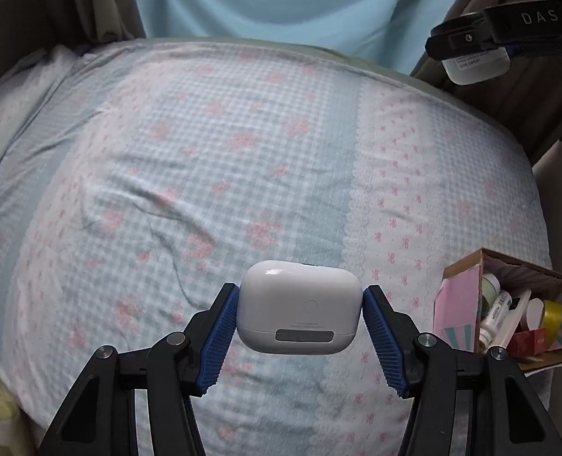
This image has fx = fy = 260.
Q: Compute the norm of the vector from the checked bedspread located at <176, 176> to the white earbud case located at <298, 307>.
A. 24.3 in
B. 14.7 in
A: B
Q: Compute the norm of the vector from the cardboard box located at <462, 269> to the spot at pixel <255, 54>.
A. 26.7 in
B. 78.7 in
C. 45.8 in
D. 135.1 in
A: A
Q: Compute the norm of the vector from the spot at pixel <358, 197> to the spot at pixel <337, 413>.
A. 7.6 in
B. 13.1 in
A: B
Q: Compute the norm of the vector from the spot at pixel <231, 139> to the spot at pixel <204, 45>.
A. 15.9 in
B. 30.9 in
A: A
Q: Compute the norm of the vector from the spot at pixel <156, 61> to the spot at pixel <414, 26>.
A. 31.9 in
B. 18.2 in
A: A
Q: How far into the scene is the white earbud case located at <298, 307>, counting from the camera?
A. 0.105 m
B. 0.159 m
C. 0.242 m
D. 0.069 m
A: A
